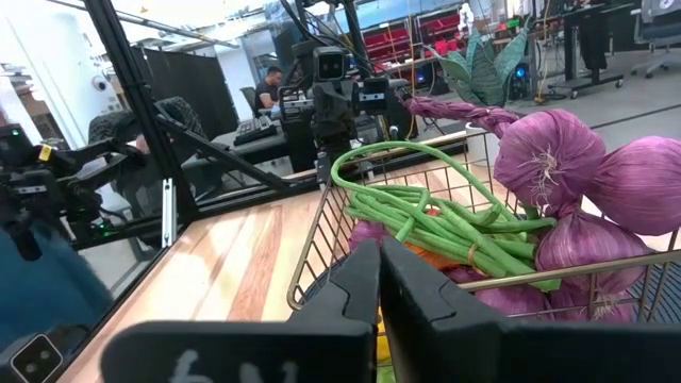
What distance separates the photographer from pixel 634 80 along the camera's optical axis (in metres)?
4.139

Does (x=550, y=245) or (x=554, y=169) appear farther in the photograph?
(x=550, y=245)

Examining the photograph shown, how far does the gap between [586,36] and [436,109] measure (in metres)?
5.088

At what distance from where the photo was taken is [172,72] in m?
3.280

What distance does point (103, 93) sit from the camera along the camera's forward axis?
375.0 centimetres

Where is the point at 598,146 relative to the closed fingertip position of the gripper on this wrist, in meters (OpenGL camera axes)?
(0.117, 0.043, -0.063)

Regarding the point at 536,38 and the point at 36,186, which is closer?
the point at 36,186

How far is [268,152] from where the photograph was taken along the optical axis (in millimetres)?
1217

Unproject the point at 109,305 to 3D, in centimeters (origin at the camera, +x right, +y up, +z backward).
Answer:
(-37.8, -18.0, -54.6)

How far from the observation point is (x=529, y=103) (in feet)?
14.438

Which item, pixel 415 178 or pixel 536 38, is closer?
pixel 415 178

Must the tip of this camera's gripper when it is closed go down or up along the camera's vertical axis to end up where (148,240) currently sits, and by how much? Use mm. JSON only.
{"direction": "down", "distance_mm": 87}

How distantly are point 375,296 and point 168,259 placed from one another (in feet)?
2.230

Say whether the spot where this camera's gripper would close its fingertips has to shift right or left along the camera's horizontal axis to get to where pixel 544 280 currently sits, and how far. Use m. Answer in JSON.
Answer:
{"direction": "right", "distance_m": 0.099}

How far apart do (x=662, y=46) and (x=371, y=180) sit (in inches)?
212.17

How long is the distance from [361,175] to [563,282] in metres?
0.495

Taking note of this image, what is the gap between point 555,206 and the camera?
186 millimetres

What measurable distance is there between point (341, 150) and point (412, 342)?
27.30 inches

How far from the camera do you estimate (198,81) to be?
3662mm

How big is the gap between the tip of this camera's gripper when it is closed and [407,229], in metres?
0.160

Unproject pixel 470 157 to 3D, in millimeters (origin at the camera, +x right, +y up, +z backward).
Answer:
(250, 71, -681)

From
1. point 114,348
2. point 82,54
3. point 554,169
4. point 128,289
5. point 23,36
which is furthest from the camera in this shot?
point 82,54

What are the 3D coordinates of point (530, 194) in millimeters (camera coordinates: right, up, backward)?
(99, 0, -182)

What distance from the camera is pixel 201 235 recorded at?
71.7 cm

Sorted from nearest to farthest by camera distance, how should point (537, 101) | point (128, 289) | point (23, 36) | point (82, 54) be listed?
point (128, 289) < point (23, 36) < point (82, 54) < point (537, 101)

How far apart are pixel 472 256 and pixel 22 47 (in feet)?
14.891

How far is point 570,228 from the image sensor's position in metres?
0.188
